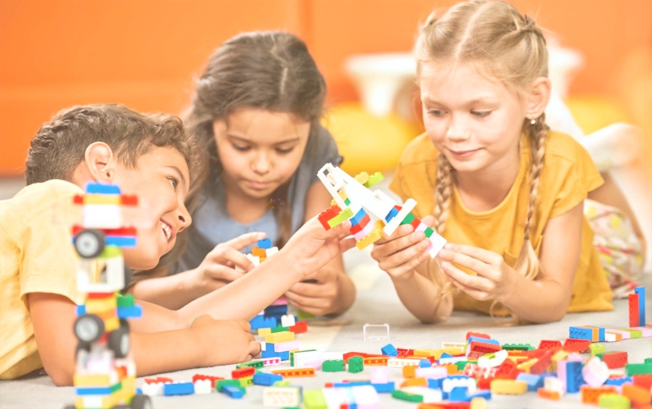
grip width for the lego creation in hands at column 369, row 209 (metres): 0.08
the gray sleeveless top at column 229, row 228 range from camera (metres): 1.67
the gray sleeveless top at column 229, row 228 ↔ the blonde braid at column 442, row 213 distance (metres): 0.31
